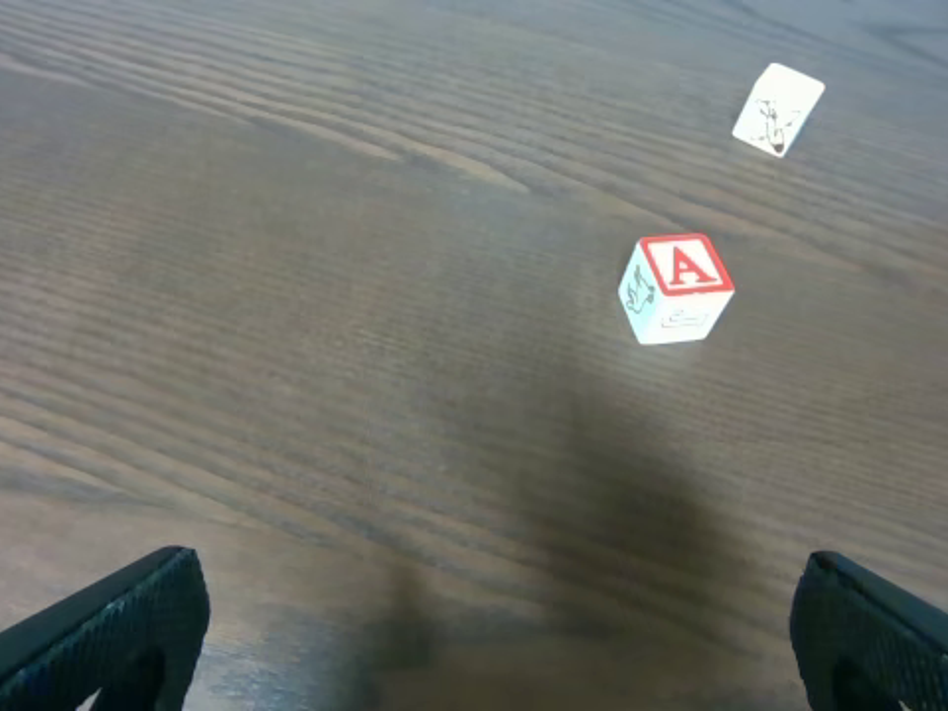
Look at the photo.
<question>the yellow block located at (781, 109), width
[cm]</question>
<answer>Approximately 3.1 cm.</answer>
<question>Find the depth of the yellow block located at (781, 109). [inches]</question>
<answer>Approximately 12.7 in.</answer>
